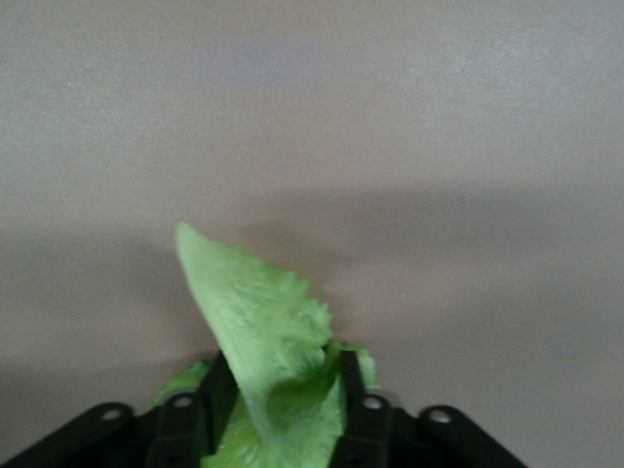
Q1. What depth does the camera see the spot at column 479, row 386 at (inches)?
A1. about 6.9 in

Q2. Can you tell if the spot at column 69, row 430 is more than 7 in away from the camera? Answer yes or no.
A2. no

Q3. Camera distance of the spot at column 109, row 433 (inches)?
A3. about 4.1 in

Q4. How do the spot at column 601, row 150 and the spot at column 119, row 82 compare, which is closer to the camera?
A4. the spot at column 119, row 82

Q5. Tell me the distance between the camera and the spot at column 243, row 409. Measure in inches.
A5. about 5.6 in

